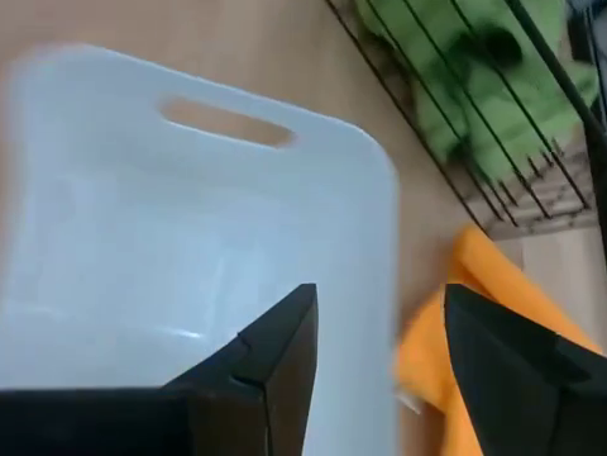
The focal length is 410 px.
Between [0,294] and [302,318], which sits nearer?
[302,318]

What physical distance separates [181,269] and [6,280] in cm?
6.9

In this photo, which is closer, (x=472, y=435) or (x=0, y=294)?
(x=0, y=294)

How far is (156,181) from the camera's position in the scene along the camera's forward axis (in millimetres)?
208

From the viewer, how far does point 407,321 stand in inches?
10.01

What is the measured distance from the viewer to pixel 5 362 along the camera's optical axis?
0.17 meters

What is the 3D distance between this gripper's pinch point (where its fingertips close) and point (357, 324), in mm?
67

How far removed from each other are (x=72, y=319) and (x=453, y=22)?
0.25 metres

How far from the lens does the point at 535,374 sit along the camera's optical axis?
6.0cm

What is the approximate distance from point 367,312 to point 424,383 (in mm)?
90

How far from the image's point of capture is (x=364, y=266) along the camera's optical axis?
17.4 cm

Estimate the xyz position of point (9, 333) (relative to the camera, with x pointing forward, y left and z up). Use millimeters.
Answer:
(177, 119, -43)

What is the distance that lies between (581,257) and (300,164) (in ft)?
0.98

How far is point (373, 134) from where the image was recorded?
284mm

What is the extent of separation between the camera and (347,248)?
18.9 centimetres

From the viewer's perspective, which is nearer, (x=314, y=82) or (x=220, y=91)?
(x=220, y=91)

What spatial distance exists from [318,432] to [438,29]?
0.756ft

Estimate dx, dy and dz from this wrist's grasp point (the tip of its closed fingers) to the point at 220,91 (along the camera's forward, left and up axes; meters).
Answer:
(0.050, 0.051, 0.070)

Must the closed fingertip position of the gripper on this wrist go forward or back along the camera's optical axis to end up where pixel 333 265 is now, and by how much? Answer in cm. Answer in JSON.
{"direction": "forward", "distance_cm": 9.2}

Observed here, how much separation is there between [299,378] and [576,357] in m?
0.05

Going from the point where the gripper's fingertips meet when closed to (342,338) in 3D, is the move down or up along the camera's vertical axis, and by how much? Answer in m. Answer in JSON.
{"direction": "down", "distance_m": 0.030}

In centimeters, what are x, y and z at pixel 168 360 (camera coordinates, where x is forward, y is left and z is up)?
(19.4, 6.2, -6.1)

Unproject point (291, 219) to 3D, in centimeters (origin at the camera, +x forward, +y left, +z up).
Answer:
(23.1, 0.6, 0.5)

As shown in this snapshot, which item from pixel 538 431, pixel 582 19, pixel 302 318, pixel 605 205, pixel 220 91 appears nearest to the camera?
pixel 538 431

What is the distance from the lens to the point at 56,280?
0.613 feet

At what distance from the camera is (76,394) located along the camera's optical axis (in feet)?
0.12

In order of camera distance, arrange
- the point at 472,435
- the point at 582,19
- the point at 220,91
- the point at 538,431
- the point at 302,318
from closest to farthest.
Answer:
1. the point at 538,431
2. the point at 302,318
3. the point at 220,91
4. the point at 472,435
5. the point at 582,19
